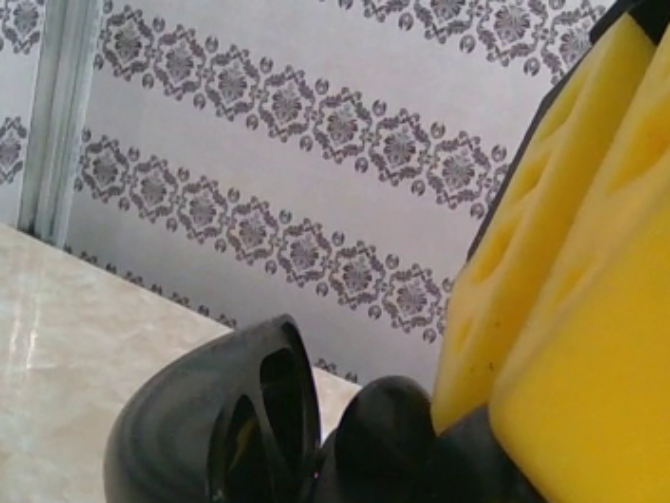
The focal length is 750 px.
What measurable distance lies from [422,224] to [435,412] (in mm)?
635

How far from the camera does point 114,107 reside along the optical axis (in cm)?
81.0

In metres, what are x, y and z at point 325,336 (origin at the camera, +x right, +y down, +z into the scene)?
(-0.009, 0.089, 0.773)

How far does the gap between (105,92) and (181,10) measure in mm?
122

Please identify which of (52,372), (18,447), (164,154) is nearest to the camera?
(18,447)

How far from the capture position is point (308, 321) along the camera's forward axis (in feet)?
2.549

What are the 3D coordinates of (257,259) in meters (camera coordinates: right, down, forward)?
(-0.079, 0.009, 0.785)

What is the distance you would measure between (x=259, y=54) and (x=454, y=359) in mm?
688

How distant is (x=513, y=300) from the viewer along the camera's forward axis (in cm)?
8.6

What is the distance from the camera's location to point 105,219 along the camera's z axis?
33.14 inches

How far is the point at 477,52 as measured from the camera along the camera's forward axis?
66.5 cm

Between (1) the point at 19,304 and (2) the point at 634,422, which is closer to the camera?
(2) the point at 634,422

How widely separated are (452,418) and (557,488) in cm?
2.1

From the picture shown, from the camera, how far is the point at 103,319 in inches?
26.22

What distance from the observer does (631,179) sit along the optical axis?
62 mm

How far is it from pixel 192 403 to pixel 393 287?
0.670 meters

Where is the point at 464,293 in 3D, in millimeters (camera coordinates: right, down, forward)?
(18, 6, 101)

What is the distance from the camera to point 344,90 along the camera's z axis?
2.351 feet

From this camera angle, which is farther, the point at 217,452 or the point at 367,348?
the point at 367,348

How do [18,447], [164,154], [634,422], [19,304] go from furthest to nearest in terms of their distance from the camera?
[164,154] → [19,304] → [18,447] → [634,422]

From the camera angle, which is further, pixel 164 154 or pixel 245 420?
pixel 164 154

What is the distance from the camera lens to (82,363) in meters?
0.590

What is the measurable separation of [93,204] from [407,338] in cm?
37.4
